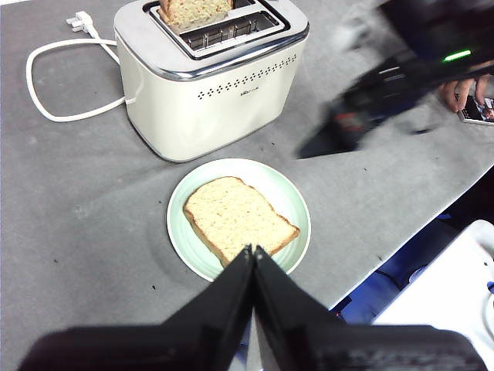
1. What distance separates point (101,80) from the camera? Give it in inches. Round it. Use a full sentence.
Point (101,80) is at a depth of 24 in.
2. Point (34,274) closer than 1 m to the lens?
Yes.
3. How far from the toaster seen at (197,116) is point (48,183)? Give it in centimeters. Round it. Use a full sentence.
The toaster seen at (197,116) lies at a distance from point (48,183) of about 23 cm.
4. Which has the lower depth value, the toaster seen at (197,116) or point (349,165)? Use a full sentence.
Depth-wise, of the toaster seen at (197,116) and point (349,165), the nearer is the toaster seen at (197,116).
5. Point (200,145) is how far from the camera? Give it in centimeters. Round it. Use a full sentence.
Point (200,145) appears at a camera distance of 52 cm.
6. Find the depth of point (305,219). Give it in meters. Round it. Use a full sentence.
In this image, the depth of point (305,219) is roughly 0.50 m.
